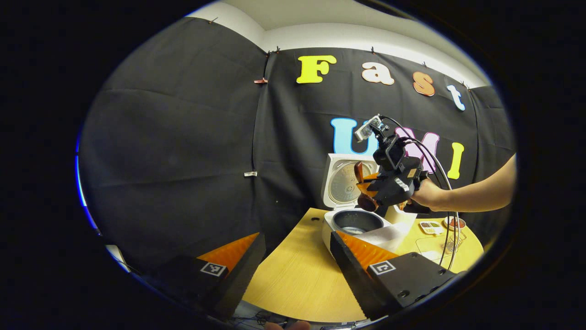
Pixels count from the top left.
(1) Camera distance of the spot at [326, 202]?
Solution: 564 mm
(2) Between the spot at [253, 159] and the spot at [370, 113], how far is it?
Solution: 839 mm
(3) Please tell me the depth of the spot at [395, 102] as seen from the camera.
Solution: 702 mm
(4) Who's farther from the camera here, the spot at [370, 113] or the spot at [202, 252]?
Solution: the spot at [370, 113]
